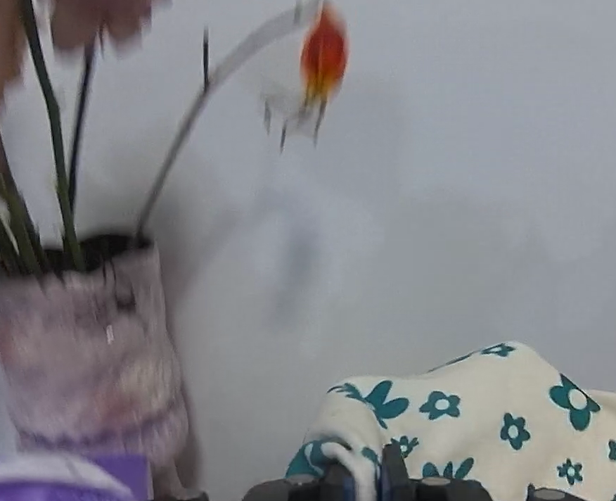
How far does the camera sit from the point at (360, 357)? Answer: Roughly 38.6 centimeters from the viewpoint.
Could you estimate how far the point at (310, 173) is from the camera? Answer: Its depth is about 36.3 centimeters.
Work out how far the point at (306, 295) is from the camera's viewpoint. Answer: Approximately 38.2 centimeters.
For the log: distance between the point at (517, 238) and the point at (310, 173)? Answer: roughly 15.2 centimeters
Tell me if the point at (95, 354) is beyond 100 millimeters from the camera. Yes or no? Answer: Yes.
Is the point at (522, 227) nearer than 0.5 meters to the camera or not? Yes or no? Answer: Yes.
